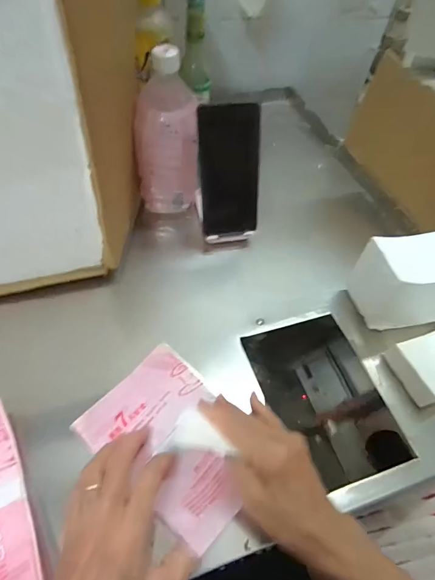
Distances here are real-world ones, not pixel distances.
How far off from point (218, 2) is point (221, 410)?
26.96 inches

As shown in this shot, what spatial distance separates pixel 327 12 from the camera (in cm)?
65.2

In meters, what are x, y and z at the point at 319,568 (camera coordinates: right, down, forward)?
(0.075, 0.204, 0.262)

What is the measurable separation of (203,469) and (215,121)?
0.373 metres

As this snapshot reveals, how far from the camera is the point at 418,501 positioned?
377 mm

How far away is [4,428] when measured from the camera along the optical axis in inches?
12.55

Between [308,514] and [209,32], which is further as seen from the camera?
[209,32]

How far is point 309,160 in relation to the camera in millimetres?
634

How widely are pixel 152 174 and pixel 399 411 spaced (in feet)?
1.346

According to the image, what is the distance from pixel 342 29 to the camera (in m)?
0.682

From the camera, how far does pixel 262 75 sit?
699 mm

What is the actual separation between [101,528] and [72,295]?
296mm

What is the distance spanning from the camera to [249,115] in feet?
1.383

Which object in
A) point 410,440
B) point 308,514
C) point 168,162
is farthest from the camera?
point 168,162

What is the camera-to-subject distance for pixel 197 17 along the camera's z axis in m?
0.469

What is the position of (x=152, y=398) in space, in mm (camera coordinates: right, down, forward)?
(-66, 110, 365)

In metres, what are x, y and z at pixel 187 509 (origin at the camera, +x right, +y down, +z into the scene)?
(-0.025, 0.181, 0.296)

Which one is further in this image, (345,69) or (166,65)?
(345,69)

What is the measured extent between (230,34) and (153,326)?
548mm

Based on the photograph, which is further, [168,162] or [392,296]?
[168,162]

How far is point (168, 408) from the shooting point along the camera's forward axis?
358 mm

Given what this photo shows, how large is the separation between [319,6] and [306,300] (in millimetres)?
540

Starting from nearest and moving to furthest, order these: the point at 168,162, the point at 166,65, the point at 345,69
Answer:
the point at 166,65
the point at 168,162
the point at 345,69
